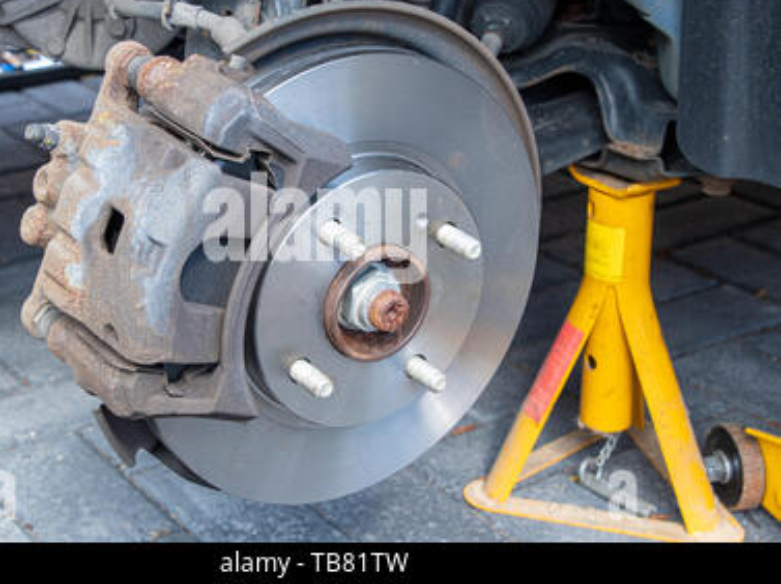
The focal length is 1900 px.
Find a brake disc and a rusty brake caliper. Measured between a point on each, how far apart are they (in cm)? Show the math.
Brake disc: pixel (463, 305), depth: about 106.6 cm
Rusty brake caliper: pixel (154, 228), depth: about 94.1 cm
Difference in the image plane: about 16.8 cm
Depth difference = 106.6 - 94.1 = 12.5 cm
Total distance = sqrt(difference in the image plane^2 + depth difference^2) = sqrt(16.8^2 + 12.5^2) = 20.9 cm
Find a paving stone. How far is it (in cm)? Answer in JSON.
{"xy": [230, 512], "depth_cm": 131.4}
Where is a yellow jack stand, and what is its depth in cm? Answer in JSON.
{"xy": [610, 384], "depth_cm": 135.1}
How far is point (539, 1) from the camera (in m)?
1.265
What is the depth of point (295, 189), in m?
0.966
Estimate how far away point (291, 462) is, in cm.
107.2
